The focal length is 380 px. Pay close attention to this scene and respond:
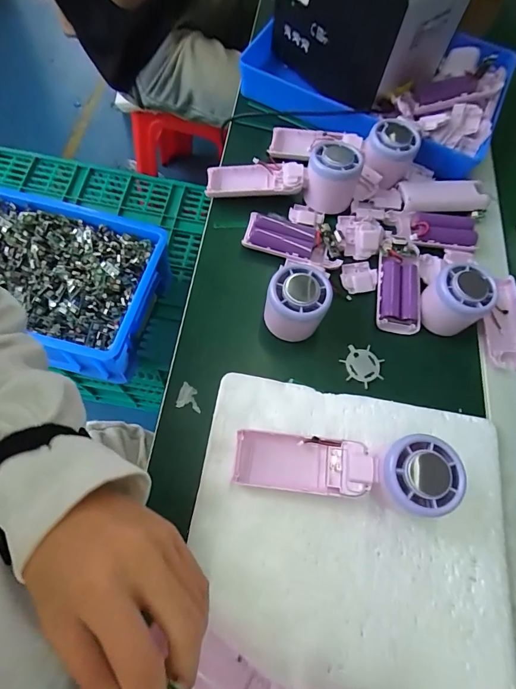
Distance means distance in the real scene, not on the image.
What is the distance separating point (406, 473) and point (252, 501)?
0.120m

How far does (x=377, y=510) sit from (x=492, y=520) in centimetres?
9.8

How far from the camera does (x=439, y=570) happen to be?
0.295 metres

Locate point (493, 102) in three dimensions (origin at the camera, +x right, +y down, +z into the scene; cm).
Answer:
(27.6, -28.4, 45.0)

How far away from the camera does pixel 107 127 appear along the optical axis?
147.0 cm

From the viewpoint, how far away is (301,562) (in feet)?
0.961

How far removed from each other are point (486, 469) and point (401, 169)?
31.6 cm

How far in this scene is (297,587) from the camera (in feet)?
0.936

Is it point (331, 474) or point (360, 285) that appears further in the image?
point (360, 285)

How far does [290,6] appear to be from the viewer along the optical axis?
429 millimetres

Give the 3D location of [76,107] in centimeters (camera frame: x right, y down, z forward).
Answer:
(-64.4, -83.9, 136.2)

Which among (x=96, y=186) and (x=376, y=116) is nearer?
(x=376, y=116)

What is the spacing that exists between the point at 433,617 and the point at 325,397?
0.583 feet

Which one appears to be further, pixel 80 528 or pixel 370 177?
pixel 370 177

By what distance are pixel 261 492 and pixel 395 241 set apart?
0.289m

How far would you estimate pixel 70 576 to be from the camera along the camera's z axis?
20.0cm

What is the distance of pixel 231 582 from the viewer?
284mm

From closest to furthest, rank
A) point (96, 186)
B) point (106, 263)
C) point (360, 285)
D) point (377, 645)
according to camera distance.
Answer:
point (377, 645)
point (360, 285)
point (106, 263)
point (96, 186)

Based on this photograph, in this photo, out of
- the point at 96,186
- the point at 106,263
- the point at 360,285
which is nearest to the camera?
the point at 360,285

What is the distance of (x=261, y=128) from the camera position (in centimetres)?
47.0

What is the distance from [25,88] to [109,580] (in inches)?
71.33

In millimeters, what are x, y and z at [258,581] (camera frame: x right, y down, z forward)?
(0, 175, 285)

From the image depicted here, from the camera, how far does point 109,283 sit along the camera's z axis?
635mm
